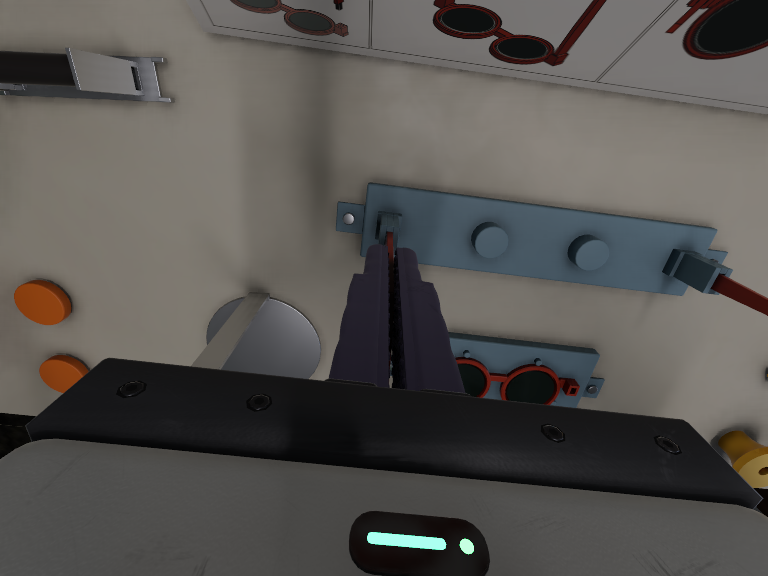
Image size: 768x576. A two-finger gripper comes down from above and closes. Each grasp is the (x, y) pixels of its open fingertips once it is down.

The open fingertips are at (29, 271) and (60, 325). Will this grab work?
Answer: Yes

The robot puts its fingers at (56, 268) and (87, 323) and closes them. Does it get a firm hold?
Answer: No

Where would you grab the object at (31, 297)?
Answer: [[18, 270], [74, 327]]

